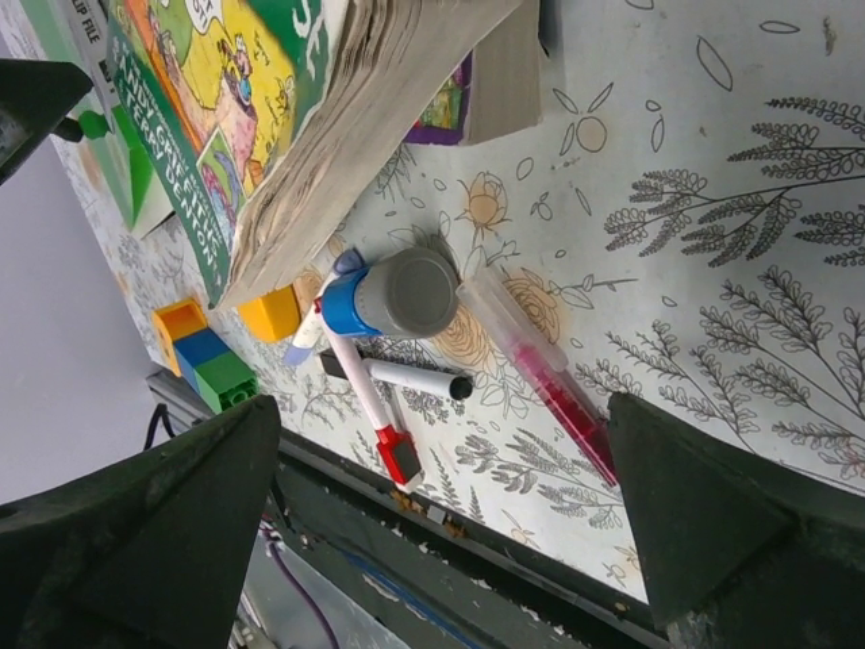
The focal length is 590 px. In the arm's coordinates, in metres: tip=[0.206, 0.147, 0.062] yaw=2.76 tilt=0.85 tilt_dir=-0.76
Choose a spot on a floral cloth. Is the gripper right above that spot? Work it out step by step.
Floral cloth: at (741, 222)
Going straight down, the gripper lands at: (578, 317)
Offset right in the picture ~ 0.040 m
Offset up in the picture ~ 0.044 m
Picture right, in the arm's axes = (cos(yaw), sin(yaw)) = (cos(2.76), sin(2.76)) = (-0.928, 0.372)
Picture up, in the arm's axes = (-sin(yaw), cos(yaw)) = (-0.372, -0.928)
Move = offset right * picture right + offset up * picture up = 0.040 * (-0.928, 0.372) + 0.044 * (-0.372, -0.928) = (-0.053, -0.026) m
Goal = tip + move = (0.206, 0.147) + (-0.053, -0.026) = (0.153, 0.121) m
Distance to move = sqrt((-0.053)**2 + (-0.026)**2) = 0.059 m
Lined up (within 0.02 m)? 0.059 >= 0.02, so no
